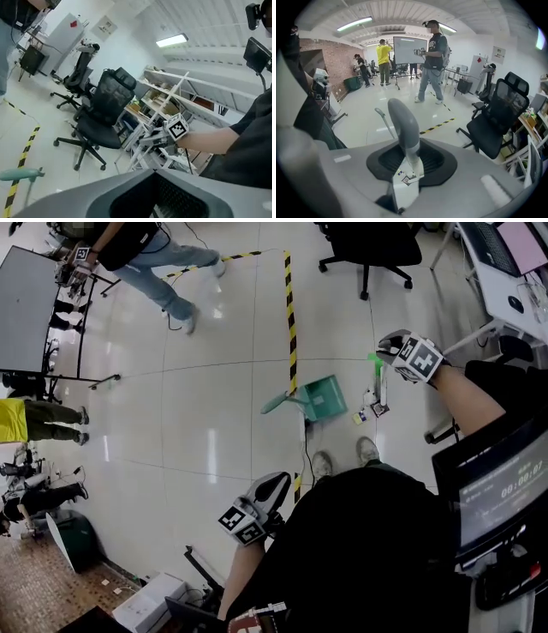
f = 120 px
The surface at (187, 90) vs the surface at (176, 50): is the first one farther from the camera?
1) Yes
2) No

2)

Which is closer to the camera if you compare the surface at (188, 4) and the surface at (100, 48)?
1) the surface at (100, 48)
2) the surface at (188, 4)

2)

Say the depth of the surface at (116, 53).
1) 5.55 m
2) 8.95 m
3) 14.42 m
4) 3.44 m

4)

Say the depth of the surface at (148, 81).
1) 17.78 m
2) 8.22 m
3) 3.80 m
4) 1.75 m

3)

Are the camera and the surface at (217, 80) separated by more than 4 m?
1) Yes
2) No

2)

Give an estimate of the distance between the surface at (148, 81) and the surface at (188, 4).
1) 1.22 m
2) 2.39 m

2)

